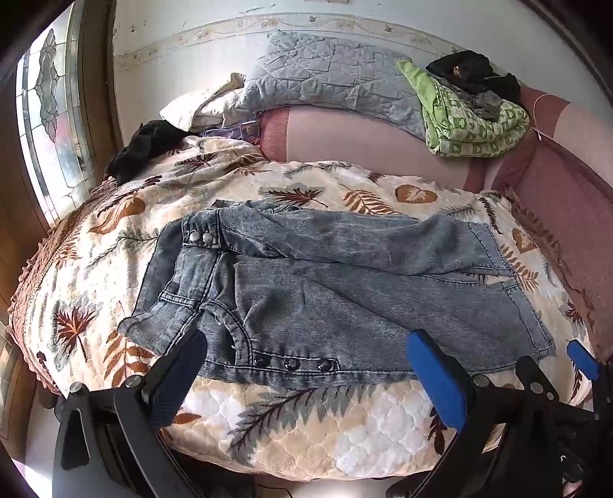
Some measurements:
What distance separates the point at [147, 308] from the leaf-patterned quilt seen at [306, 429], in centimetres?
Between the point at [147, 308] and the leaf-patterned quilt seen at [306, 429], the distance is 23.6 cm.
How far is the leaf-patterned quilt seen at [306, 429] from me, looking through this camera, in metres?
The distance between the lens and the leaf-patterned quilt seen at [306, 429] is 0.186 m.
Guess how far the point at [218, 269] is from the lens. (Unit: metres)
The point at [218, 269] is at a depth of 0.295 m.
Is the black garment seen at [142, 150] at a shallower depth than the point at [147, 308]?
no
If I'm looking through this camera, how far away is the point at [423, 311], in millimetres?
In camera coordinates, the point at [423, 311] has a depth of 281 mm.
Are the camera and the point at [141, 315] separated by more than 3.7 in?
yes
